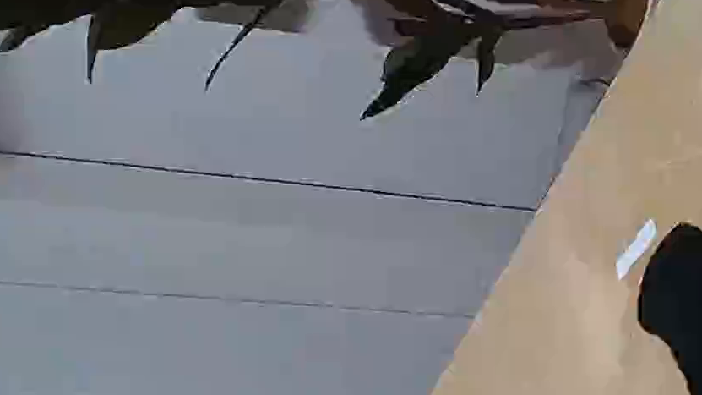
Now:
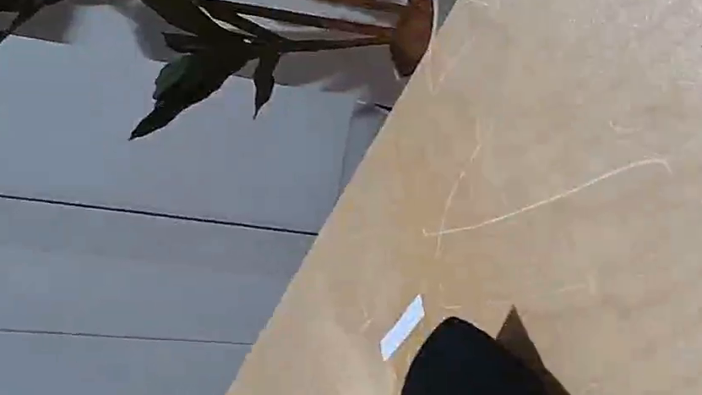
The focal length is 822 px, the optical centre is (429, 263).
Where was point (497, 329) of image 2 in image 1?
out of view
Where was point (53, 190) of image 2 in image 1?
[290, 171]
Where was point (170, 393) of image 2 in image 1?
[395, 361]
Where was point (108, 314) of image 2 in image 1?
[339, 285]
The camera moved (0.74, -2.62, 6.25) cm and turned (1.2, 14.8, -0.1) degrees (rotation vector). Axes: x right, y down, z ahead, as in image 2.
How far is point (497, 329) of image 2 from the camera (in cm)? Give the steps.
In image 1: out of view, so can't triangulate
Estimated depth ≈ 29.3 cm
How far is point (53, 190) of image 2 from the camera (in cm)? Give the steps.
In image 1: (290, 171)
Lens distortion: too large to triangulate
Estimated depth ≈ 234.7 cm
